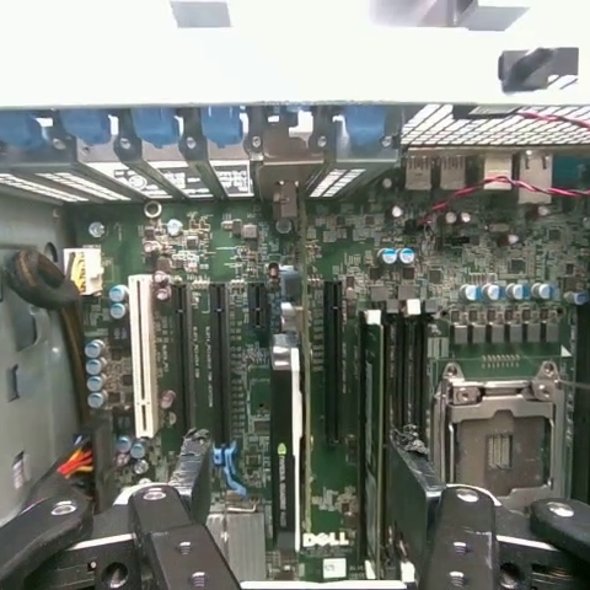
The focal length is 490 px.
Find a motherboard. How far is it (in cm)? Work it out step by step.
Location: (330, 332)
Endpoints: (90, 391), (577, 352)
Span in pixels = sqrt((577 - 90)**2 + (391 - 352)**2) = 489 px
Physical span ~ 27.2 cm
Depth = focal length * physical span / span in pixels = 490 * 27.2 / 489 = 27.3 cm
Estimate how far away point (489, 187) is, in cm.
23.5
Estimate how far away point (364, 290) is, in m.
0.267
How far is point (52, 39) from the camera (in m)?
0.107
